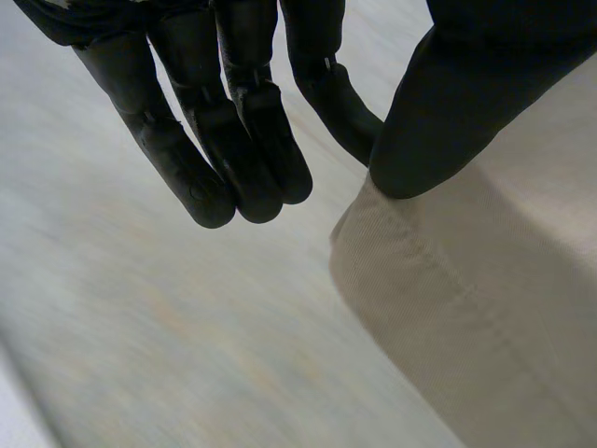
In the real scene, the spot at pixel (165, 301) and the spot at pixel (190, 310) are separated by 3.3cm, point to point.
The distance separating the spot at pixel (254, 408) and the spot at pixel (343, 384) is roughly 11.6cm.
The spot at pixel (165, 301) appears at a camera distance of 45.1cm.
From the lens, the spot at pixel (267, 369) is about 46.0cm away.
Along the camera's viewing axis, the spot at pixel (367, 420) is 45.0cm out.
A string stretched from the spot at pixel (367, 420) to the spot at pixel (347, 378) would measure 5.5cm.
In camera coordinates, the spot at pixel (343, 384) has a depth of 46.1cm.
The estimated depth of the spot at pixel (347, 378) from the camera is 46.2cm.
